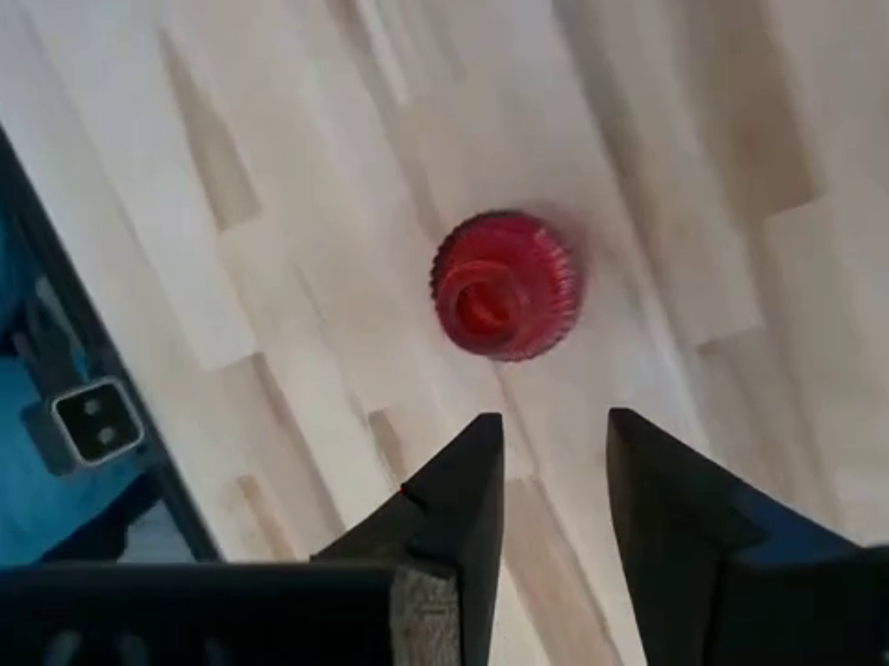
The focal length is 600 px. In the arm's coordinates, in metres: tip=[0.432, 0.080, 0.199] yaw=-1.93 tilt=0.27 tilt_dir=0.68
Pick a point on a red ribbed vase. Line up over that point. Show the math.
Red ribbed vase: at (506, 283)
Spot straight below the gripper: (615, 283)
Gap right in the picture ≈ -0.030 m
Gap up in the picture ≈ 0.014 m
Picture right, in the arm's axes = (cos(yaw), sin(yaw)) = (cos(-1.93), sin(-1.93)) = (-0.352, -0.936)
Picture up, in the arm's axes = (-sin(yaw), cos(yaw)) = (0.936, -0.352)
Move = gap right × picture right + gap up × picture up = -0.030 × (-0.352, -0.936) + 0.014 × (0.936, -0.352) = (0.024, 0.023) m
New position = tip + move = (0.432, 0.080) + (0.024, 0.023) = (0.456, 0.103) m
Distance to move = √(0.024² + 0.023²) = 0.033 m
Lined up before the move (within 0.02 m)? 0.033 ≥ 0.02, so no
